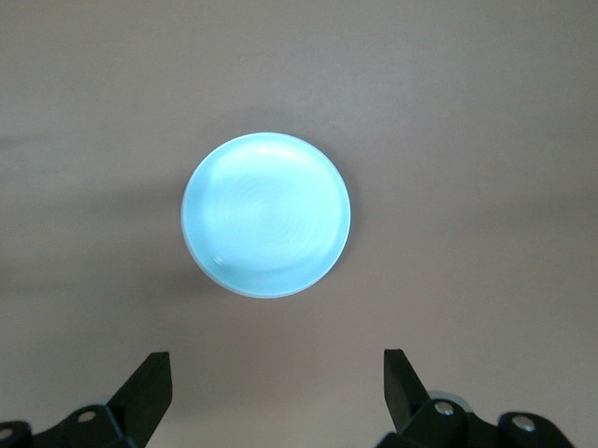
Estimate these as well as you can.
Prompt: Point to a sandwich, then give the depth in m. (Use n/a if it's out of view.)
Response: n/a

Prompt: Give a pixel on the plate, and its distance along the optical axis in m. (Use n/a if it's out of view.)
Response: (267,216), 0.416 m

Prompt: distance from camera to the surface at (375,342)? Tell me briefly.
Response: Maybe 0.456 m.

